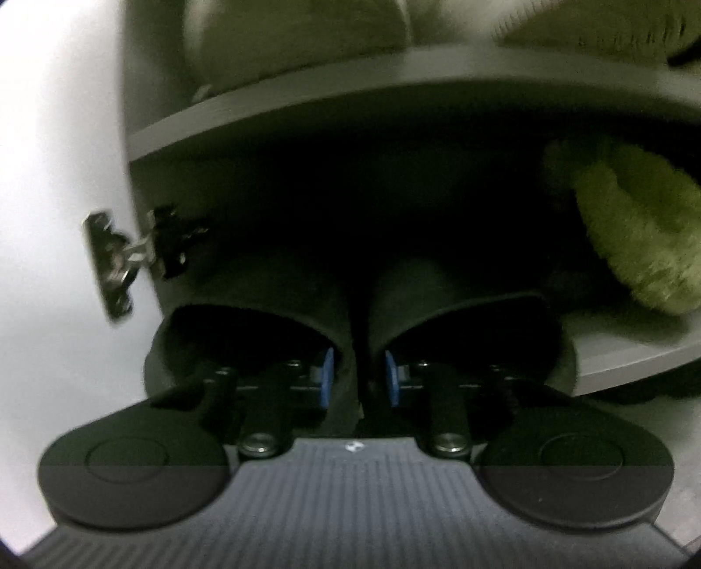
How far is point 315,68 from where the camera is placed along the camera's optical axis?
0.408 feet

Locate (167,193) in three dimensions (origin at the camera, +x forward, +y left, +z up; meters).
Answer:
(0.176, 0.120, 0.054)

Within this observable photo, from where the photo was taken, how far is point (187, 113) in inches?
5.59

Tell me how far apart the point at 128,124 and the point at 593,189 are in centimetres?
32.1

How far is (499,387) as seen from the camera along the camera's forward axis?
0.078 metres

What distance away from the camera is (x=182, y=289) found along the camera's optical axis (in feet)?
0.613

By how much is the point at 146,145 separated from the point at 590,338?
31.1cm

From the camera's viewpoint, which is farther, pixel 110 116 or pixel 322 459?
pixel 110 116

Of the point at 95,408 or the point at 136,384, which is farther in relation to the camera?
the point at 136,384

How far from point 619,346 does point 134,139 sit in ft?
1.100

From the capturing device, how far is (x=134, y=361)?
0.144 meters

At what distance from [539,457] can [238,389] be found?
3.03 inches

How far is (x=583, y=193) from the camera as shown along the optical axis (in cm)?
20.6

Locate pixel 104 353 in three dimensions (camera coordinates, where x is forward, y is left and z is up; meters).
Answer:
(0.125, 0.127, -0.038)

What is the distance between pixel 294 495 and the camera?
0.044m

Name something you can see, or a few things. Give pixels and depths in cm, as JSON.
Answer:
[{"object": "hinge", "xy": [127, 258], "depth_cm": 14.3}]

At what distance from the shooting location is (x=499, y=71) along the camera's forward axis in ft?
0.366

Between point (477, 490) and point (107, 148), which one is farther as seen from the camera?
point (107, 148)
